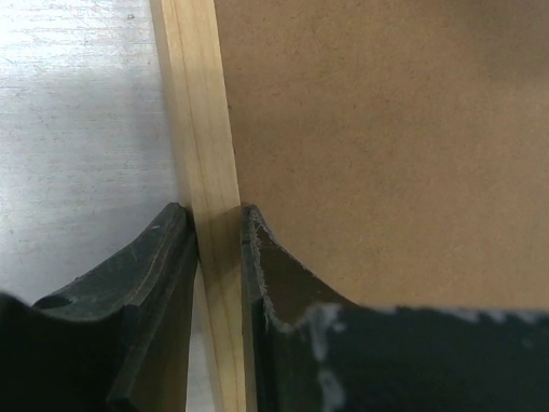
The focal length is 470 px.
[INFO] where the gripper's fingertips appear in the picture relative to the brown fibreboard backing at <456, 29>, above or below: below
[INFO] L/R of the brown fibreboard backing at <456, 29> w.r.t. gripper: right
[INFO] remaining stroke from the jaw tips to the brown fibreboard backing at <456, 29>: 2.8 inches
